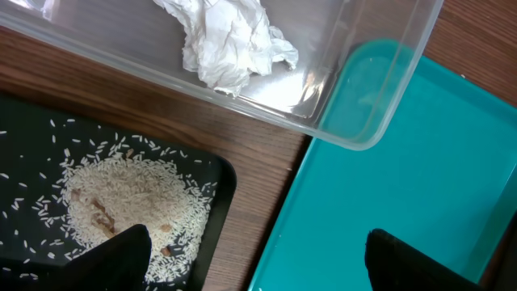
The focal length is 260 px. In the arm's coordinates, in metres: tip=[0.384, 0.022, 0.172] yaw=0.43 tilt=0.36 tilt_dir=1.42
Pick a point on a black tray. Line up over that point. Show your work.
Black tray: at (26, 141)
Where the gripper would land: (222, 152)
Offset right in the picture ≈ -0.171 m
Offset up in the picture ≈ 0.014 m
Picture right, in the arm's axes = (cos(yaw), sin(yaw)) = (cos(0.43), sin(0.43)) = (0.909, 0.417)
Picture up, in the arm's axes = (-sin(yaw), cos(yaw)) = (-0.417, 0.909)
Move = offset right · picture right + offset up · picture up = -0.171 · (0.909, 0.417) + 0.014 · (-0.417, 0.909) = (-0.161, -0.059) m
Goal = tip + move = (0.384, 0.022) + (-0.161, -0.059) = (0.223, -0.037) m
Length of the move = √((-0.161)² + (-0.059)²) = 0.171 m
Lined up already (within 0.02 m)? 0.171 ≥ 0.02, so no
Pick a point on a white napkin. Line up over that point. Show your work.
White napkin: at (234, 48)
Where the gripper would land: (222, 152)
Offset right in the picture ≈ 0.008 m
Offset up in the picture ≈ 0.093 m
Picture right, in the arm's axes = (cos(yaw), sin(yaw)) = (cos(0.43), sin(0.43)) = (0.909, 0.417)
Picture up, in the arm's axes = (-sin(yaw), cos(yaw)) = (-0.417, 0.909)
Move = offset right · picture right + offset up · picture up = 0.008 · (0.909, 0.417) + 0.093 · (-0.417, 0.909) = (-0.032, 0.088) m
Goal = tip + move = (0.384, 0.022) + (-0.032, 0.088) = (0.352, 0.110) m
Length of the move = √((-0.032)² + 0.088²) = 0.094 m
Lined up already (within 0.02 m)? 0.094 ≥ 0.02, so no
